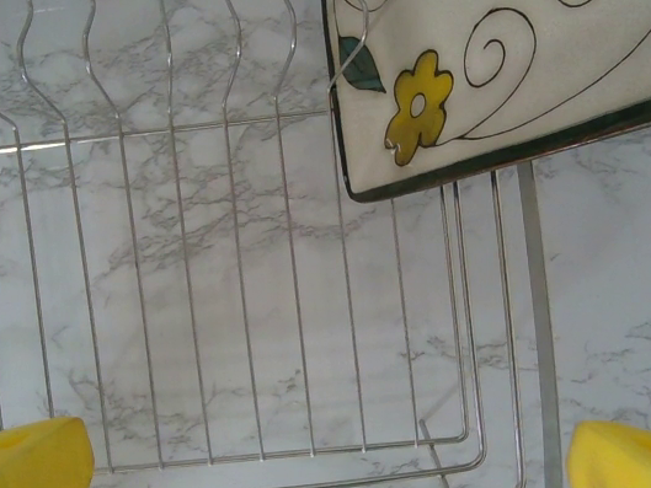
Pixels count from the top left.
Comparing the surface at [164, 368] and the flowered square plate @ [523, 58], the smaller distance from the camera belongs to the flowered square plate @ [523, 58].
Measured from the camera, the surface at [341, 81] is 26cm away.
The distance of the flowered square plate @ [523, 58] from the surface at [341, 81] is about 12cm.
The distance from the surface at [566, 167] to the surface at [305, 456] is 24cm.
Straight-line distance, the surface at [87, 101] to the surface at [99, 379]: 18cm.
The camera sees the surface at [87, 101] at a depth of 30cm.
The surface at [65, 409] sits 30cm from the camera.
